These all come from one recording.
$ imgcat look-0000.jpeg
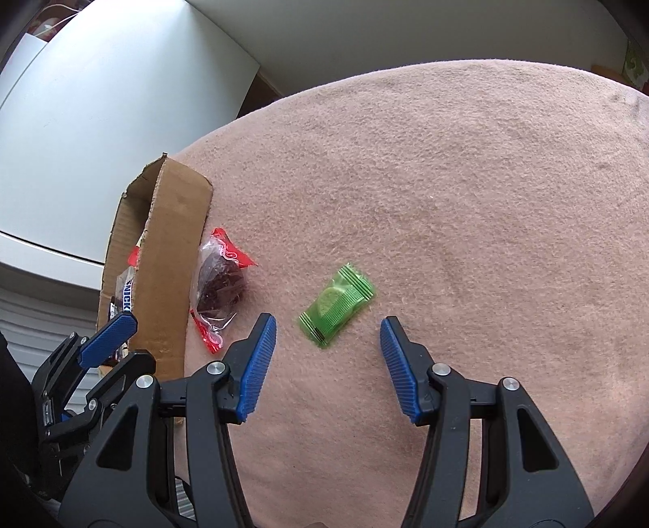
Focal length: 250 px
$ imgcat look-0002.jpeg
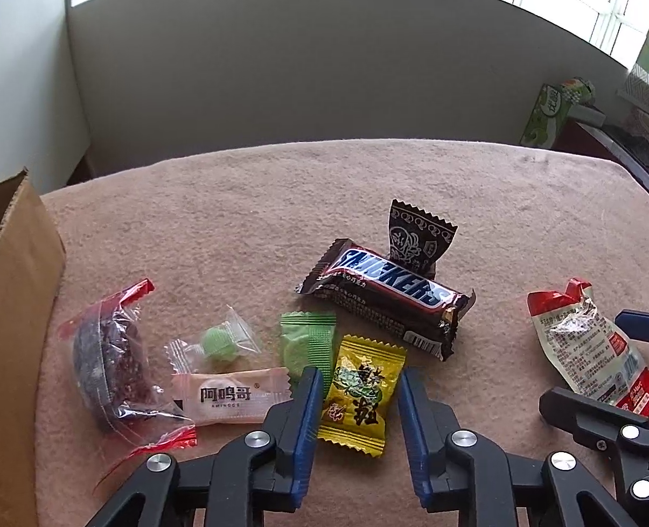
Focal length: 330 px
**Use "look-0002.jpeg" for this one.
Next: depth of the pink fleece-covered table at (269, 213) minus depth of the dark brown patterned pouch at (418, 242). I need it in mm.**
57

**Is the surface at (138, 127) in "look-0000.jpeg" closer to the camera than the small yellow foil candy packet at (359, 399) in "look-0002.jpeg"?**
nope

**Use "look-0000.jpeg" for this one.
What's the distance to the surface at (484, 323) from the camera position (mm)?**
99

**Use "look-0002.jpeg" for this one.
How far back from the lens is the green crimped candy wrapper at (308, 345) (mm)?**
135

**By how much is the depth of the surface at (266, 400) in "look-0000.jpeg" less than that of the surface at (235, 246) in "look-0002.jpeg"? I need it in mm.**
30

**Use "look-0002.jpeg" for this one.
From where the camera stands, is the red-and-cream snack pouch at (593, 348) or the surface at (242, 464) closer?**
surface at (242, 464)

